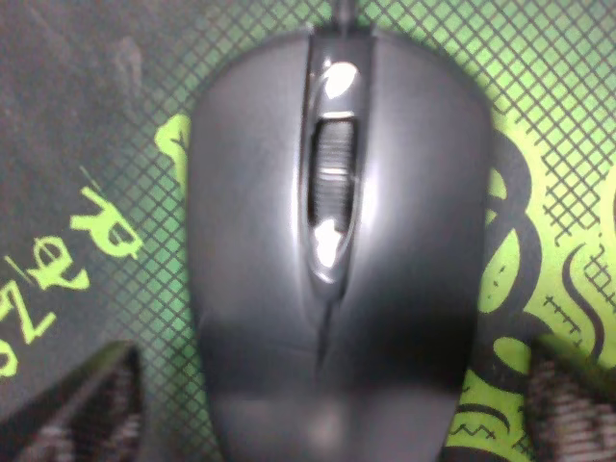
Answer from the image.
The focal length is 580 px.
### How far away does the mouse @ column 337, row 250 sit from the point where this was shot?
9.6 cm

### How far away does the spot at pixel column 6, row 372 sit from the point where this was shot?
15.0 cm

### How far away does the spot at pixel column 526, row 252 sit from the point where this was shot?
14.9 cm

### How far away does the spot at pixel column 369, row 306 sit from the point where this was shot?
9.7 cm

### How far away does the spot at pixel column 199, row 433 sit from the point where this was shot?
15.7 cm

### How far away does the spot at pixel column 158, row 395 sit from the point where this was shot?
15.4 cm

